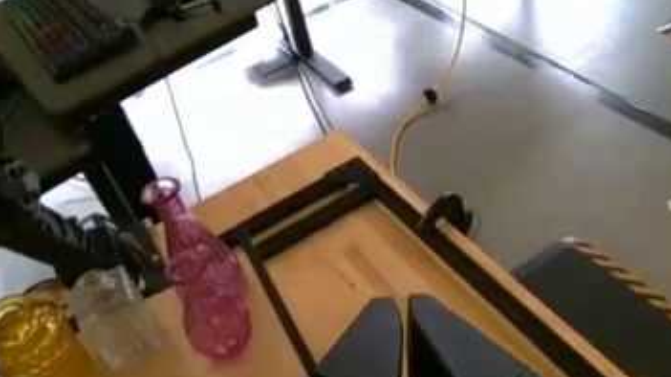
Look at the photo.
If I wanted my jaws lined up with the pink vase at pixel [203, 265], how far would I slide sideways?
12.4 centimetres to the left
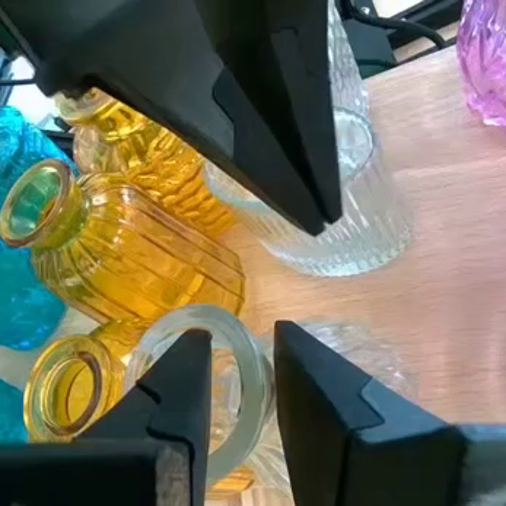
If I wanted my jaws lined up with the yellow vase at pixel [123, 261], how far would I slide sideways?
3.6 centimetres to the left
